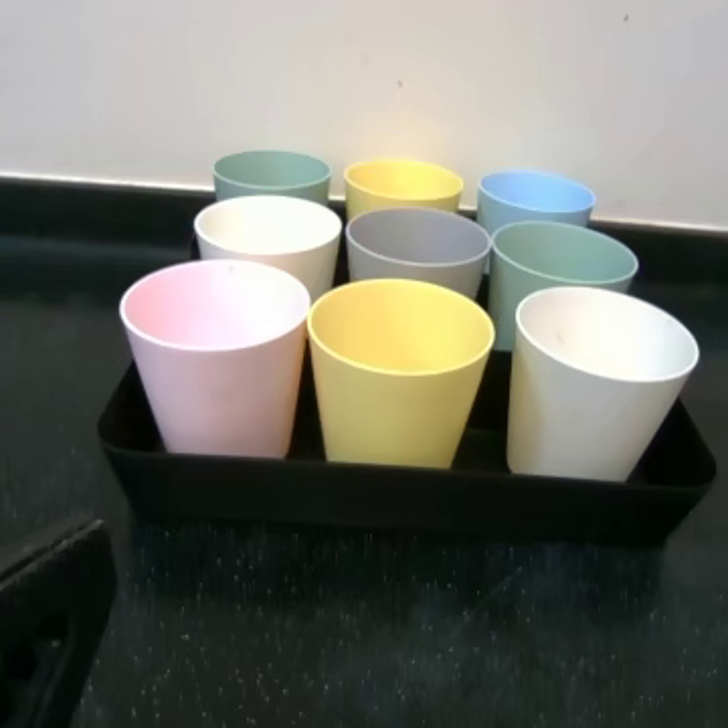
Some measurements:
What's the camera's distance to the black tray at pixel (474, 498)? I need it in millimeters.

roughly 272 mm

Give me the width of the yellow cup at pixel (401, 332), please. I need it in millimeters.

roughly 65 mm

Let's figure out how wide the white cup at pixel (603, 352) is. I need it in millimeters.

roughly 66 mm

